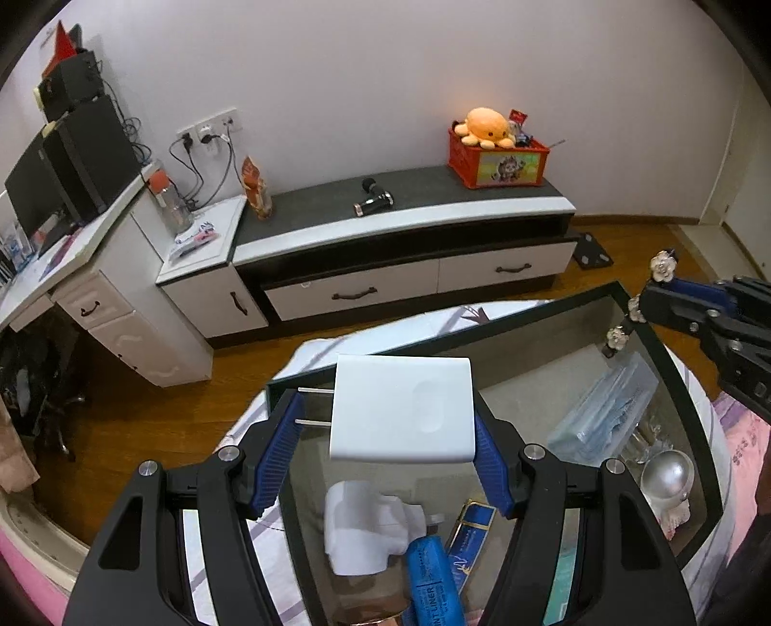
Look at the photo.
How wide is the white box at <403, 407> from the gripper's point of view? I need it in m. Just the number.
0.048

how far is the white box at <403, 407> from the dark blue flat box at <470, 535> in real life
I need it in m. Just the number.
0.114

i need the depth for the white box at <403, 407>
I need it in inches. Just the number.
3.8

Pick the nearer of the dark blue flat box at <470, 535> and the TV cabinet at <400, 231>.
dark blue flat box

